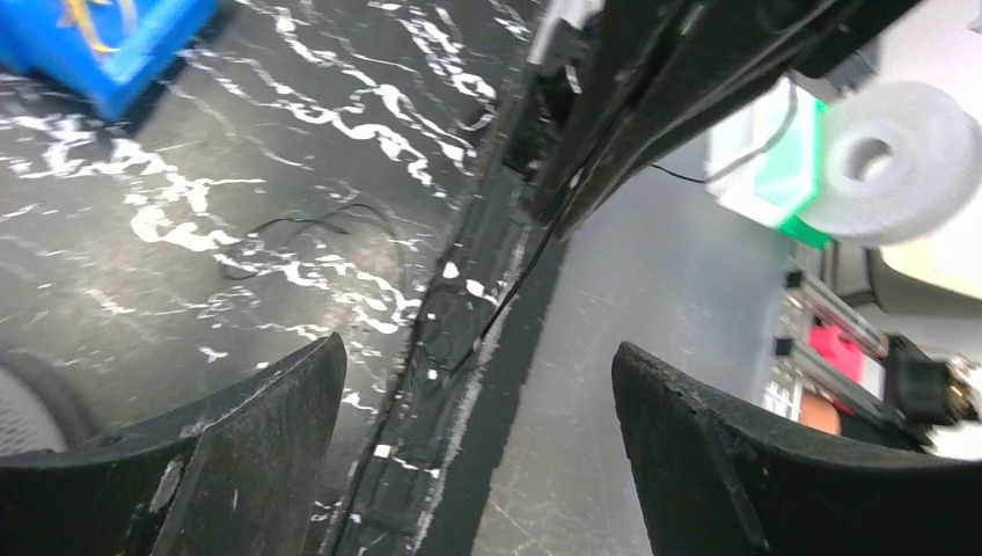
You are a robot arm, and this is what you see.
Best lateral move for the gripper to clear the grey perforated spool at pixel (29, 428): right.
The sideways direction that takes the gripper away from the blue bin at pixel (42, 46) is right.
Sliding the blue bin at pixel (42, 46) over to the grey perforated spool at pixel (29, 428) would move it in the image in this vertical direction: down.
